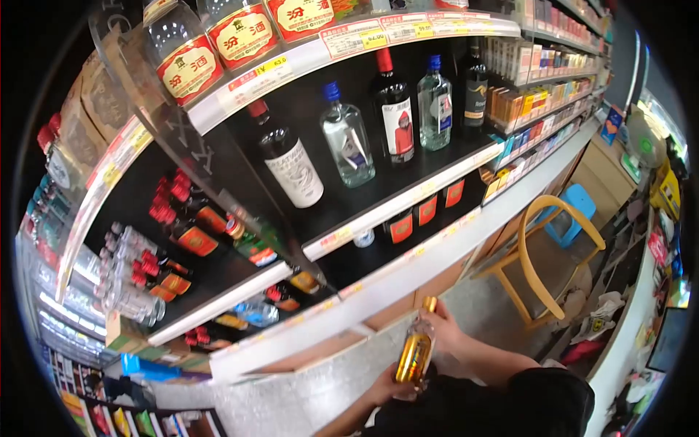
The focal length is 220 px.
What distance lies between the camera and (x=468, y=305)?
1.24m

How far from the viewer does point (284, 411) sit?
1114 mm

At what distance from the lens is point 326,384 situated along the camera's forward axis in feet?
3.96

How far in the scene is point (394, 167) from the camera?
48.9 cm

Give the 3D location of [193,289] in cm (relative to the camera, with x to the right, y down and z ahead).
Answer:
(-44.1, 16.4, 46.3)

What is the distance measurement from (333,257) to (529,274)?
764 millimetres

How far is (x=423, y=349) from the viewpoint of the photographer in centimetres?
41.9

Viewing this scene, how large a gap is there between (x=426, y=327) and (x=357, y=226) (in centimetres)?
28.2

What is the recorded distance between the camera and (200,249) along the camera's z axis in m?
0.41

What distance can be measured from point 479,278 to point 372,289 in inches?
38.30

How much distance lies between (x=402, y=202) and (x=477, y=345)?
343 millimetres

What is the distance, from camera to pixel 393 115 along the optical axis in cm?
35.2

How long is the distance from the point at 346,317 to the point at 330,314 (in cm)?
5.1

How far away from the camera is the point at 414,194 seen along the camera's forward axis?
17.72 inches

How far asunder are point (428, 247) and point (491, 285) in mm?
865

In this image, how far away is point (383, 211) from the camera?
443 mm

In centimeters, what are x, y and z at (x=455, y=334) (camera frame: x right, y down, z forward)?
(20.0, 21.8, 38.8)

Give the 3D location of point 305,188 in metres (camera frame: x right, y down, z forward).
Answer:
(-0.101, -0.075, 0.414)
